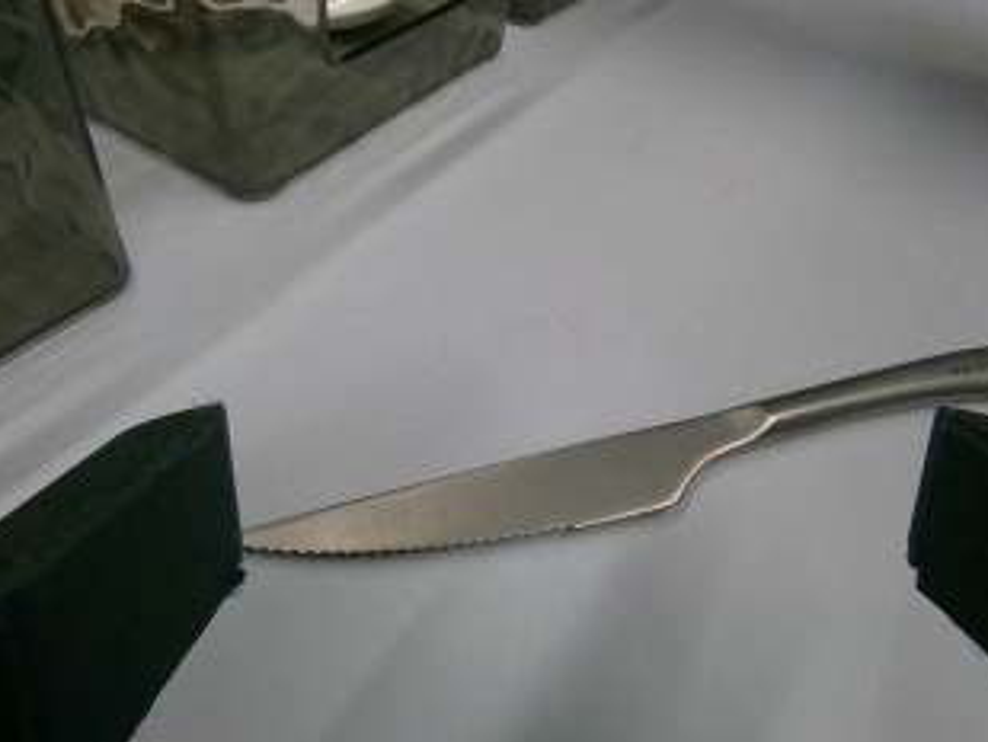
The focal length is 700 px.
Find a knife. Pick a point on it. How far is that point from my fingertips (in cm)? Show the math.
Where the fingertips would meet: pixel (570, 430), depth ~ 11.4 cm
Knife: pixel (634, 481), depth ~ 16.9 cm
Ahead = object depth - fingertip depth = 16.9 - 11.4 = 5.5 cm
Right of the fingertips ~ 2.0 cm
Down from the fingertips ~ 1.6 cm
Total distance = sqrt(ahead**2 + right**2 + down**2) = sqrt(5.5**2 + 2.0**2 + 1.6**2) = 6.1 cm
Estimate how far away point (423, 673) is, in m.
0.133
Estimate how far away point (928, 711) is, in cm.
14.5
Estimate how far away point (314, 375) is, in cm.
17.4
